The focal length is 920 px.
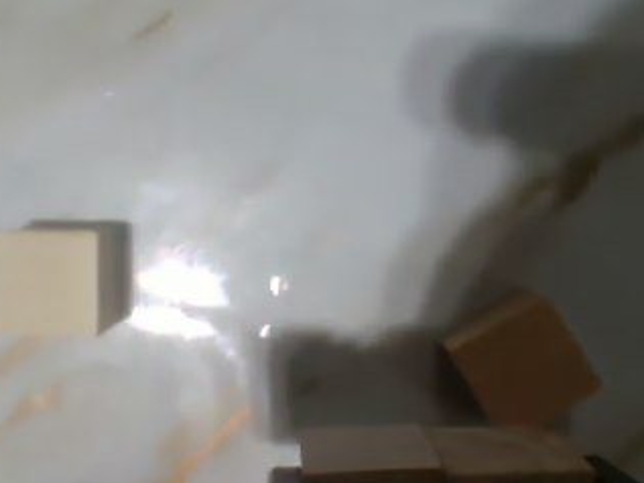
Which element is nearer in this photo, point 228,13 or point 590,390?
point 590,390

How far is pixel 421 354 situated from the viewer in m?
0.281

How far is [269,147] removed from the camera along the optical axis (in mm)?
278

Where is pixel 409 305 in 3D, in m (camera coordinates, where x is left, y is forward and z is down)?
(-0.027, 0.280, 0.020)

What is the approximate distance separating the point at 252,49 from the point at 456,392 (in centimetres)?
12.1

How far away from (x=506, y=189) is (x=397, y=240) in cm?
3.6

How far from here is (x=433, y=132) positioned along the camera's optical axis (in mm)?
279

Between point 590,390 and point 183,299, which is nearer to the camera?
point 590,390

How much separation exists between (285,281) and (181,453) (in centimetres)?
6.3

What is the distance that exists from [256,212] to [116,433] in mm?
81

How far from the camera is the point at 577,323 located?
0.923ft

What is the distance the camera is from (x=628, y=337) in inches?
11.09

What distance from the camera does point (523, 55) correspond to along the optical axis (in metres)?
0.279

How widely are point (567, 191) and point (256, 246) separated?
95mm

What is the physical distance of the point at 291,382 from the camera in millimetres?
280

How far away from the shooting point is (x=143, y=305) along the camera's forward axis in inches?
10.99

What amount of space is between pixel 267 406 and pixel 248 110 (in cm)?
9.1

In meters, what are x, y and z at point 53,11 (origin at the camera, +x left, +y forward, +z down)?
(0.081, 0.276, -0.069)

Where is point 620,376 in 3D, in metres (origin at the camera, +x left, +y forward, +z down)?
(-0.090, 0.282, 0.041)

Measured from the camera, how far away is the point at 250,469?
11.07 inches
